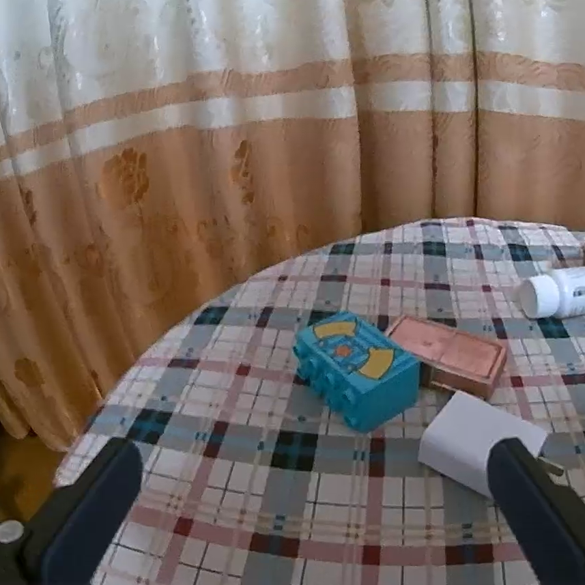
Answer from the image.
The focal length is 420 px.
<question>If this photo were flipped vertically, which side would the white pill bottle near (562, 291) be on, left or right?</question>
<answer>right</answer>
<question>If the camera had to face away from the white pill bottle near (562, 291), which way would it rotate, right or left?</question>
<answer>left</answer>
